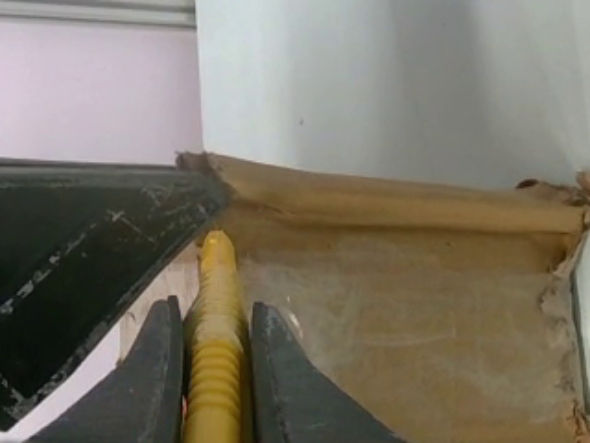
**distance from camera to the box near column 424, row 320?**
9.2 inches

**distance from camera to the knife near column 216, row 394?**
4.3 inches

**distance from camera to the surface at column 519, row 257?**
9.8 inches

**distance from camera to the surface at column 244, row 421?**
4.1 inches

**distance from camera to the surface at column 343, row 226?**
9.0 inches

